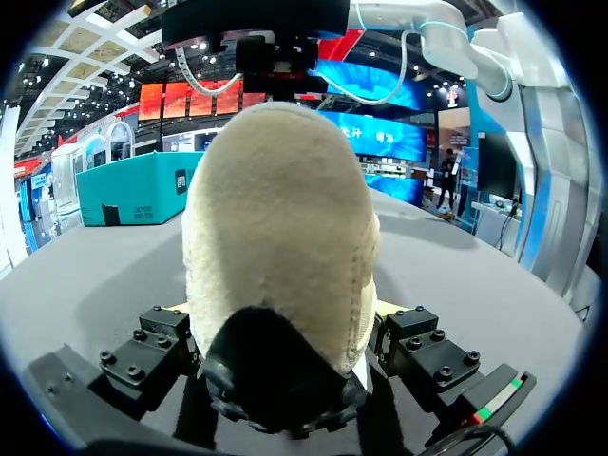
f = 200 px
The surface at 318,230 has a depth from the camera of 0.06 metres.
Looking at the surface at 171,176 and the surface at 368,90, the camera sits closer to the surface at 171,176.
Depth comparison of the surface at 416,104 and the surface at 218,122: the farther is the surface at 218,122.
From the viewpoint of this photo, the surface at 409,194 is 2.71 metres away.
